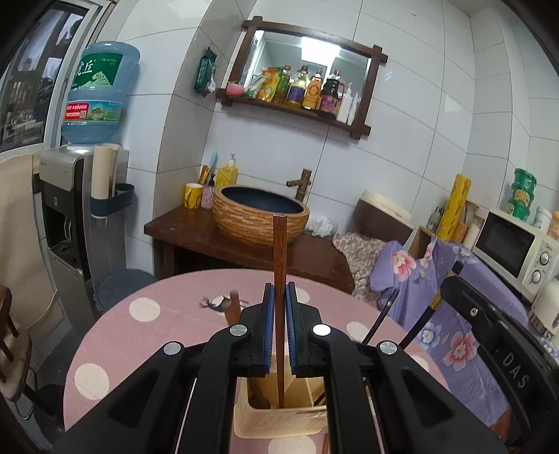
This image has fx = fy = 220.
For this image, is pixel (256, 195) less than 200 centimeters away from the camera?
Yep

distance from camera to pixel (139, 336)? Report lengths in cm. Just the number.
30

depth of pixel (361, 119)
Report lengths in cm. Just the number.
88

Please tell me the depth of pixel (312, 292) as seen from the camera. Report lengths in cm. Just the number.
59

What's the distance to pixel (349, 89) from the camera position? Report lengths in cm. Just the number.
80

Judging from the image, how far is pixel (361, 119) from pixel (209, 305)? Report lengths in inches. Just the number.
39

